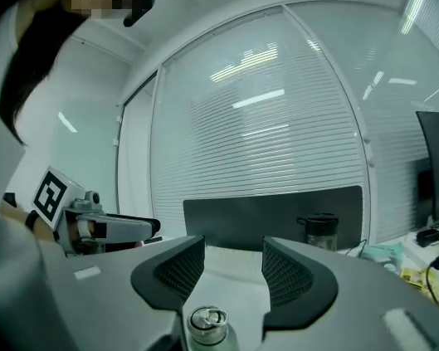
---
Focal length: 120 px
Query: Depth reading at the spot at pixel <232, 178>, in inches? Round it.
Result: 22in
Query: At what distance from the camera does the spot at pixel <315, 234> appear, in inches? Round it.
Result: 10in
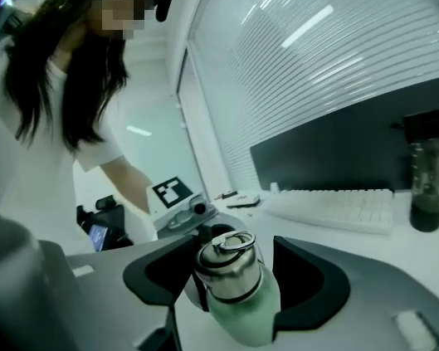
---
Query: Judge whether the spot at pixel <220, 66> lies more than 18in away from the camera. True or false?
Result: true
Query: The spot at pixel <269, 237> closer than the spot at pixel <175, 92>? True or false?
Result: true
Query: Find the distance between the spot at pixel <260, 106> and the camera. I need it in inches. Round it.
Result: 20in
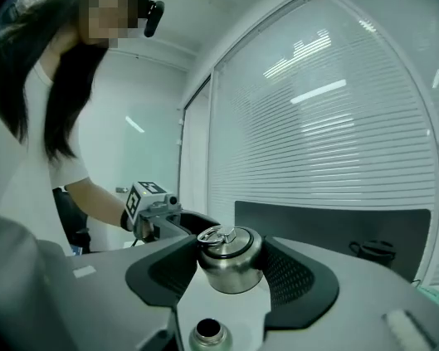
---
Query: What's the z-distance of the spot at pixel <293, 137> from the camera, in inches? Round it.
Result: 18in
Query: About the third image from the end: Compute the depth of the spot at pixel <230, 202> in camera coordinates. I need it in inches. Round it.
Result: 20in
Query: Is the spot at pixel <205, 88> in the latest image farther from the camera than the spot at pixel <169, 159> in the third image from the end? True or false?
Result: true
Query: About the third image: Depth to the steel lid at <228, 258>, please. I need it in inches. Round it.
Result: 3in
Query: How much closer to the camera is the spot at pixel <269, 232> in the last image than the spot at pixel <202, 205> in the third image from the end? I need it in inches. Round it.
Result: 4in
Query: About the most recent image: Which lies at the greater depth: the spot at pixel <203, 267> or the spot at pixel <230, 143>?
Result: the spot at pixel <230, 143>
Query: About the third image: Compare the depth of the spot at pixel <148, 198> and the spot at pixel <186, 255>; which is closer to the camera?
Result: the spot at pixel <186, 255>
